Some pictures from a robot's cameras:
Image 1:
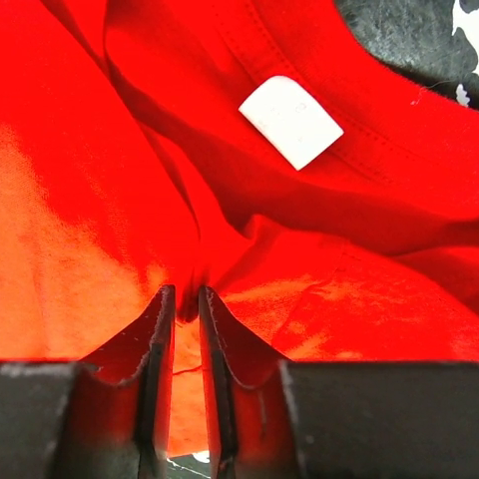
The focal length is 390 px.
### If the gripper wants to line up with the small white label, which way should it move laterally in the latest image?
Right

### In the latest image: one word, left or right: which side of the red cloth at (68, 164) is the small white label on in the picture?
Right

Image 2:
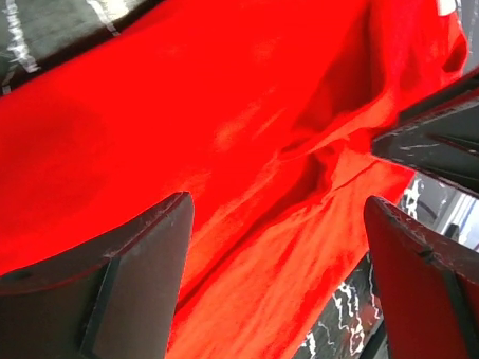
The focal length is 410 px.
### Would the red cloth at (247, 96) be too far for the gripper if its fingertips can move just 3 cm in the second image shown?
Yes

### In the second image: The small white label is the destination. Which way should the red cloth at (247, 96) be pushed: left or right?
Right

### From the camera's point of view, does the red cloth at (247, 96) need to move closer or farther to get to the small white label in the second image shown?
Farther

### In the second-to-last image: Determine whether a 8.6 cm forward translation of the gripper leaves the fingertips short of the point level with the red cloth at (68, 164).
No

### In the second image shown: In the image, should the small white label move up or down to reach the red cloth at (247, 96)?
Down

